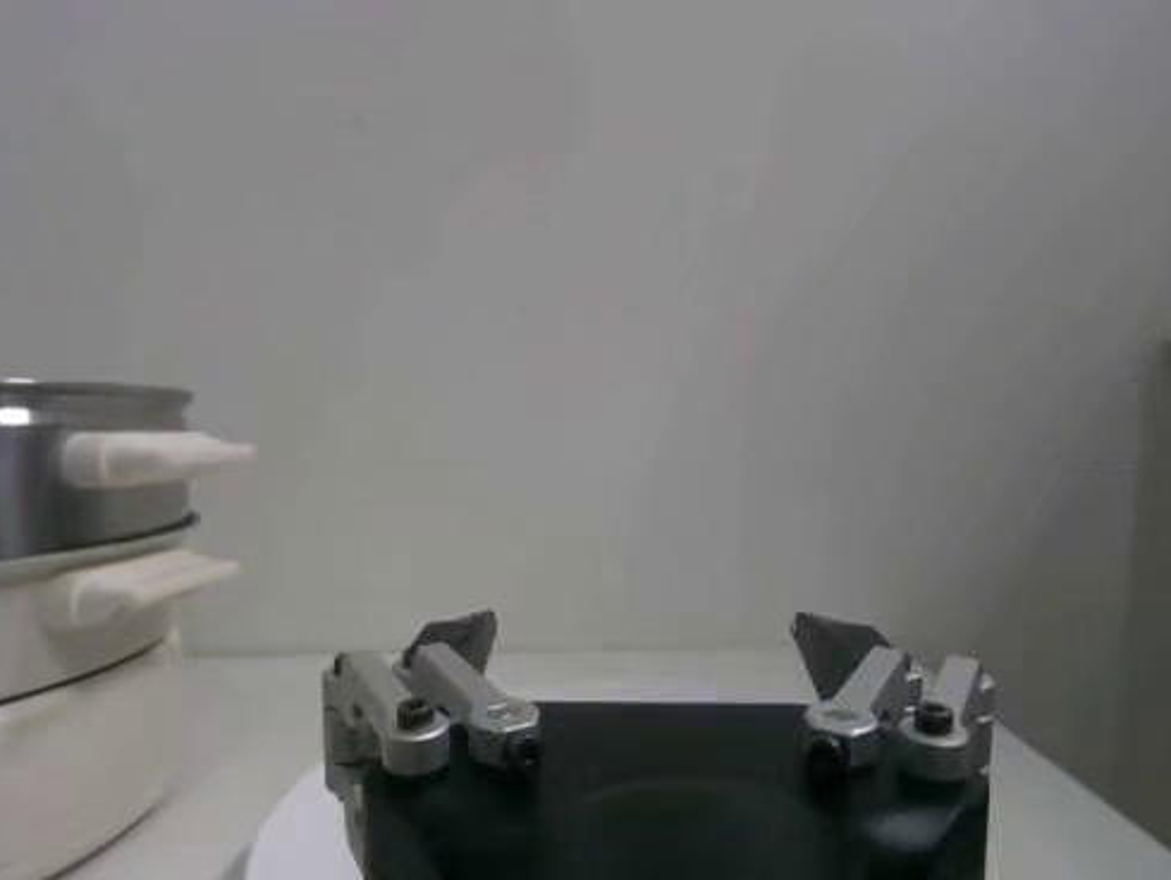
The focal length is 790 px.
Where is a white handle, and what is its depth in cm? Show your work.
Location: (111, 460)
Edge pixels: (60, 459), (247, 459)
Size in the image = 247 − 60 = 187 px
True size ≈ 8.4 cm
Distance = focal length × true size ÷ size in the image = 790 × 8.4 ÷ 187 = 35.5 cm
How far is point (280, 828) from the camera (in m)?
0.348
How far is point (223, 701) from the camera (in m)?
0.579
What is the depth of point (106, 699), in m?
0.358
